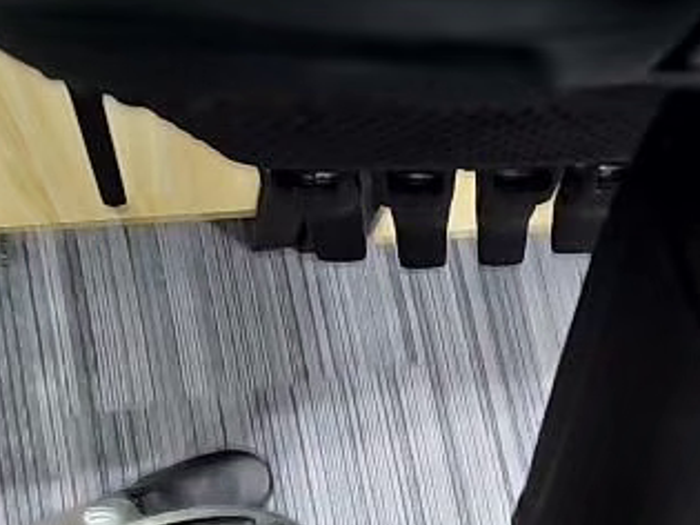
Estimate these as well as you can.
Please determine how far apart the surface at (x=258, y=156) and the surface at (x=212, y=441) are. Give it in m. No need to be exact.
Looks like 0.55 m.
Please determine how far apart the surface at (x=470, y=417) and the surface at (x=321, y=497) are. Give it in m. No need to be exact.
Looks like 0.17 m.
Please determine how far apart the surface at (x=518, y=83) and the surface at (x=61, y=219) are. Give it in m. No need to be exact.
Looks like 0.54 m.
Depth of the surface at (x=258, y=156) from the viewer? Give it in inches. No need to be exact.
Somewhere near 4 in.
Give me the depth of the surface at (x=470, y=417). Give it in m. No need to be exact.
Close to 0.66 m.
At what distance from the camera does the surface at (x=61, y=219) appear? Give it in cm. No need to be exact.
Somewhere near 55 cm.
